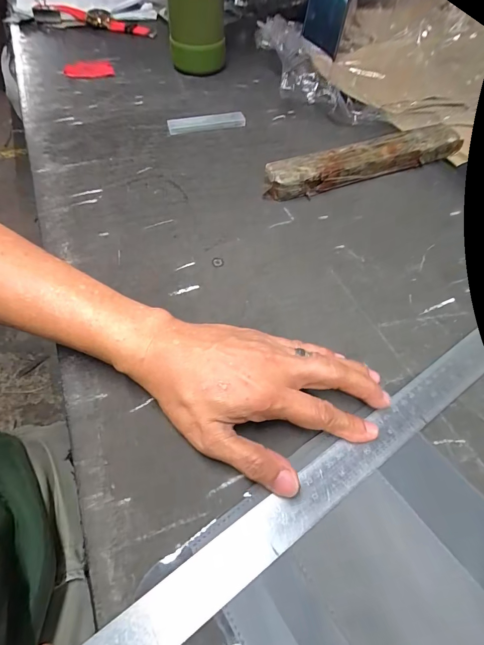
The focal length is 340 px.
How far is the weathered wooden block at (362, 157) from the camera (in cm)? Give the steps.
Edge pixels: (266, 185), (461, 138)
Real size: about 25.3 cm
Size in the image = sqrt((461 - 266)^2 + (185 - 138)^2) = 201 px
Distance from the camera = focal length * real size / size in the image = 340 * 25.3 / 201 = 42.8 cm
